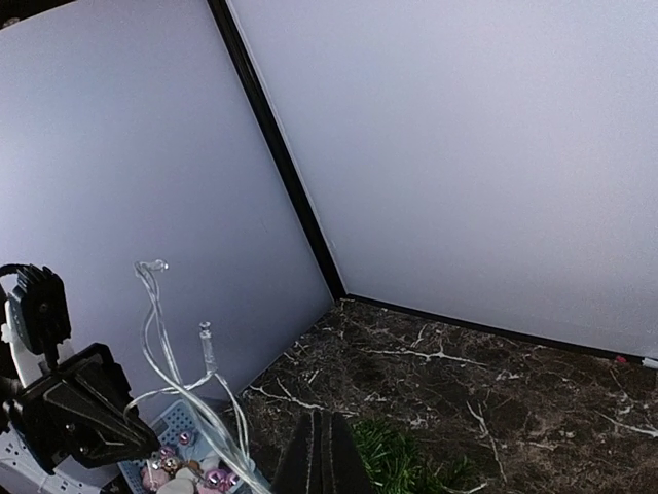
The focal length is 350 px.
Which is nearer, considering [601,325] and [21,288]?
[21,288]

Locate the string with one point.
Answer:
(199,406)

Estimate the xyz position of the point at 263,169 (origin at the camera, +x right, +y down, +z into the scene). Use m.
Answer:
(-0.134, -0.189, 0.827)

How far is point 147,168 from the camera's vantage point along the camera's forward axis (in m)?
0.636

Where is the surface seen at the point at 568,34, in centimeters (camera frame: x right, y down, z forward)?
(32.0, -27.4, 31.6)

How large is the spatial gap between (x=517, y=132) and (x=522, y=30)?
0.153 metres

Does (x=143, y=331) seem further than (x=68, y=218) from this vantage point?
Yes

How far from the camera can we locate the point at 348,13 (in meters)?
0.520

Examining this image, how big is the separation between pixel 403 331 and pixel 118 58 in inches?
33.07

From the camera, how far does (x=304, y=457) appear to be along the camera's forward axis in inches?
2.72

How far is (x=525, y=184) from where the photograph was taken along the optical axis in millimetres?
483

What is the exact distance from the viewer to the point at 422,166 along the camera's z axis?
0.608 metres

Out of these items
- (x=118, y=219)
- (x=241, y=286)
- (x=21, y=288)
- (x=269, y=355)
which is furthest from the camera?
(x=269, y=355)

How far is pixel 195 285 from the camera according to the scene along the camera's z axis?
731 millimetres

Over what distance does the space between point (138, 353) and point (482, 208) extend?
72.5cm

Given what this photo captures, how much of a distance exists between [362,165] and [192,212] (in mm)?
369

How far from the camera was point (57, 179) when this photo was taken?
51.3cm

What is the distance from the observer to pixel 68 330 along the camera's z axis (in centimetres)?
19.3
